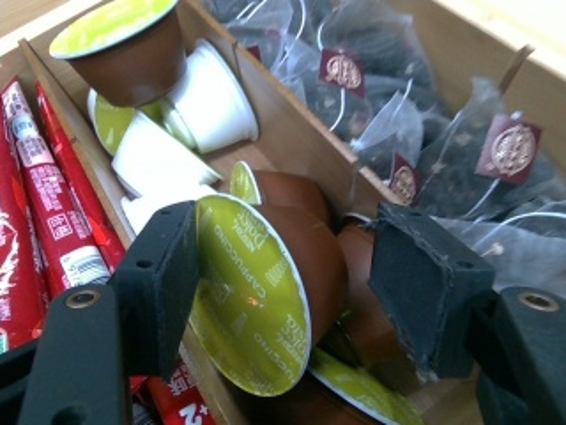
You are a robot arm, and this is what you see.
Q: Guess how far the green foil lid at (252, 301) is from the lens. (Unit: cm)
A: 9 centimeters
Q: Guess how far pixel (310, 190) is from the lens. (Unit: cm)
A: 14 centimeters
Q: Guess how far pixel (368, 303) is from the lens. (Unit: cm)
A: 12 centimeters
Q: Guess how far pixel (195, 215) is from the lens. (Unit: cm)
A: 9 centimeters
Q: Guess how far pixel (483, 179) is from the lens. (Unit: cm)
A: 14 centimeters
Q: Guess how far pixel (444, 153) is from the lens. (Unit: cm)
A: 14 centimeters
